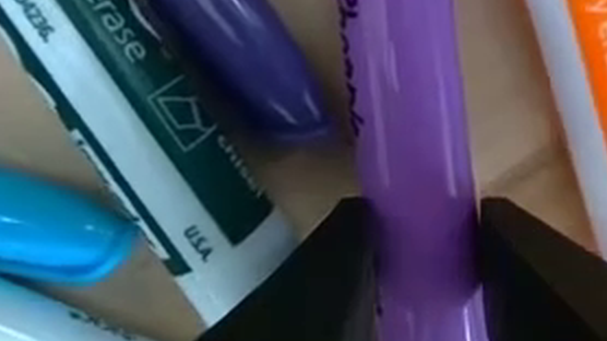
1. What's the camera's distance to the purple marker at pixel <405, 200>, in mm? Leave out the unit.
95
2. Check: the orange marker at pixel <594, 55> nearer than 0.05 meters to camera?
No
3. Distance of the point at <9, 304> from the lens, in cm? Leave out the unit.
10.4
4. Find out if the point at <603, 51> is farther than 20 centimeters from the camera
No
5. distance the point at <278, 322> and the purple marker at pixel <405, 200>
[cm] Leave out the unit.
3.1
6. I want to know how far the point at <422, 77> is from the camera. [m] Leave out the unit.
0.092
